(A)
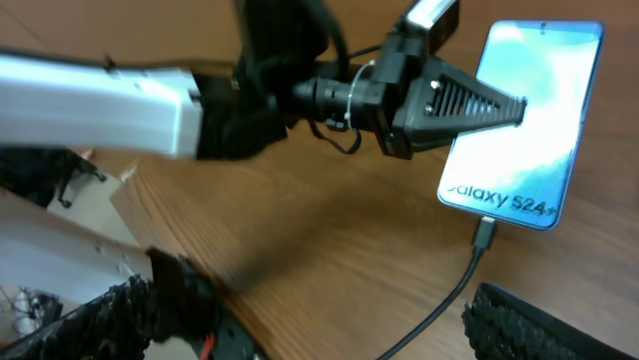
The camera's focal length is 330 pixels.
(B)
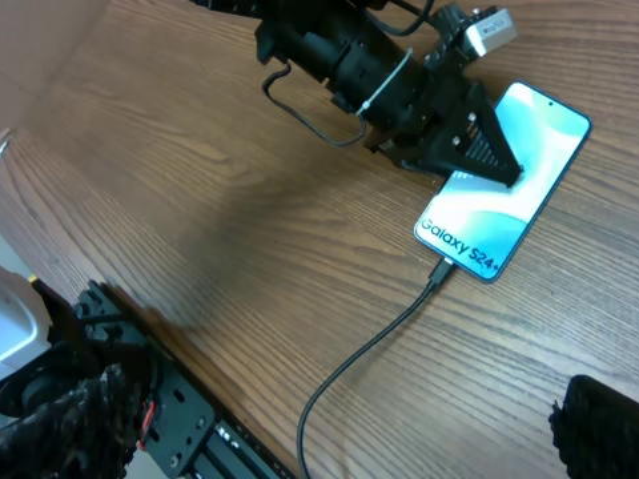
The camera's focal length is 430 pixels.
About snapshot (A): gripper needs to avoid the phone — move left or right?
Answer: Left
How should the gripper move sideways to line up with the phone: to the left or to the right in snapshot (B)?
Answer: Right
